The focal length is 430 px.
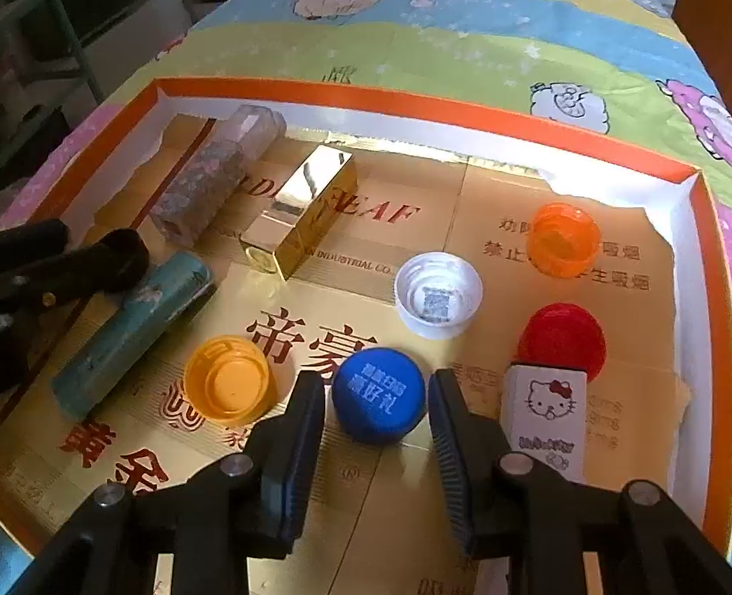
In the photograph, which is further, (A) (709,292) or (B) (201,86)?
(B) (201,86)

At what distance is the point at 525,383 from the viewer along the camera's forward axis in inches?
4.57

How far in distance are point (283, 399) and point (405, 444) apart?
0.044 meters

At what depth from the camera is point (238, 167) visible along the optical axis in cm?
19.2

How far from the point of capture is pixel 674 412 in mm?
124

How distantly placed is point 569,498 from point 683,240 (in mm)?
148

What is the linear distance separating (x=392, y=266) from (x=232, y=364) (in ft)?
0.234

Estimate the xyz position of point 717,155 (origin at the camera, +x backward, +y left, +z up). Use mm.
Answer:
(-195, -225, 87)

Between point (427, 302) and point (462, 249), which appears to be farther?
point (462, 249)

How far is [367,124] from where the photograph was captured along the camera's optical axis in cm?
19.7

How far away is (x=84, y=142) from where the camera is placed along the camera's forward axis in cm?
24.7

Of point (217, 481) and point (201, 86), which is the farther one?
point (201, 86)

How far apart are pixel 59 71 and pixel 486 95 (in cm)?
172.5

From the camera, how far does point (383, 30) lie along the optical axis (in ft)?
0.927

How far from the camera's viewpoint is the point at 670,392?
0.128m

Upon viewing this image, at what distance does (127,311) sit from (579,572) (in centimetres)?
16.3

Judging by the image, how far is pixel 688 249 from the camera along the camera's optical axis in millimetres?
147

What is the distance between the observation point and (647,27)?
0.293m

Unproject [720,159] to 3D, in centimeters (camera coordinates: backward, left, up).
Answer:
(-19.3, -22.6, 8.4)

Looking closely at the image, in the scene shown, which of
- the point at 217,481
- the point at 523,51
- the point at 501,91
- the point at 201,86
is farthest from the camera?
the point at 523,51

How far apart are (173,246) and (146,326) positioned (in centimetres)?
5.0

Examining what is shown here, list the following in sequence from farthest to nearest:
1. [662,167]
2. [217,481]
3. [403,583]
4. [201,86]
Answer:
[201,86], [662,167], [403,583], [217,481]

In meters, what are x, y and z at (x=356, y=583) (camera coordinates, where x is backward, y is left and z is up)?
(-0.107, 0.004, -0.085)
